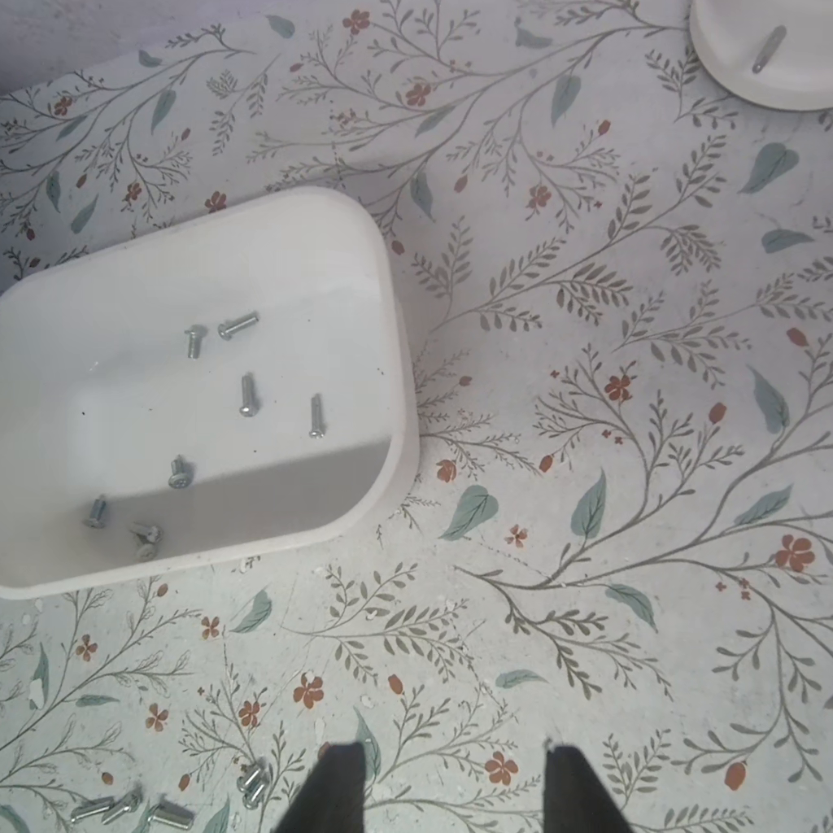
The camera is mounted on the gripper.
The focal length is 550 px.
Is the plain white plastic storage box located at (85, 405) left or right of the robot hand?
left
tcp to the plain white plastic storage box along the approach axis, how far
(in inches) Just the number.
10.6
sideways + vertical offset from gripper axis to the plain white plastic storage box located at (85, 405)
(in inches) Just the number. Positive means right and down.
[-9.4, 1.4]
